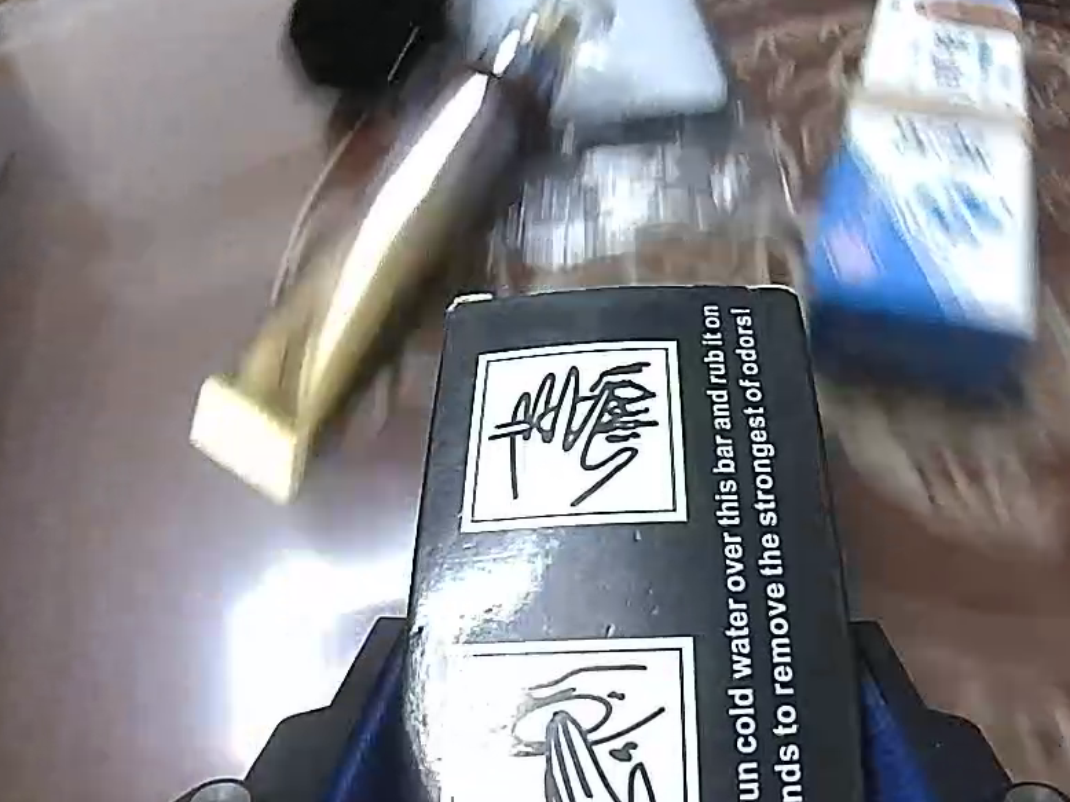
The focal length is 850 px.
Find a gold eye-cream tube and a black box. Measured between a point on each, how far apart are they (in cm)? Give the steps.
Gold eye-cream tube: at (339, 318), depth ≈ 17.7 cm
Black box: at (629, 672), depth ≈ 9.7 cm
Gap in the image plane ≈ 8.1 cm
Depth gap = 17.7 - 9.7 = 8.0 cm
Total distance = sqrt(gap in the image plane^2 + depth gap^2) = sqrt(8.1^2 + 8.0^2) = 11.4 cm
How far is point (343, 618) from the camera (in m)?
0.147
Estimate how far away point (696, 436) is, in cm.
11.6
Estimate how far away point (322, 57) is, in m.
0.219
